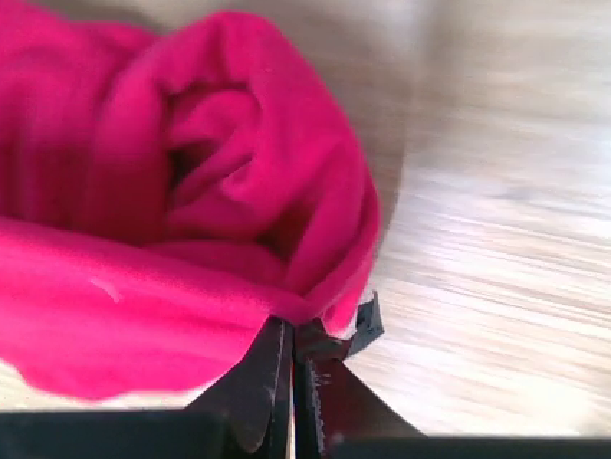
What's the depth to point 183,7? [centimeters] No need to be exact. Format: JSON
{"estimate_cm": 20}

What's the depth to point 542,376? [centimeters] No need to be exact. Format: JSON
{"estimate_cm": 22}

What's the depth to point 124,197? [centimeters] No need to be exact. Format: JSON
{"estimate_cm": 21}

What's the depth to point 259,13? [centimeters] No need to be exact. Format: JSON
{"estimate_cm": 19}

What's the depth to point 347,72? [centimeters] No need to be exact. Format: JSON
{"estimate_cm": 19}

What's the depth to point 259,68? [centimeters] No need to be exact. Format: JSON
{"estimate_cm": 18}

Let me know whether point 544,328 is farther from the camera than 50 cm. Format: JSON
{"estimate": false}

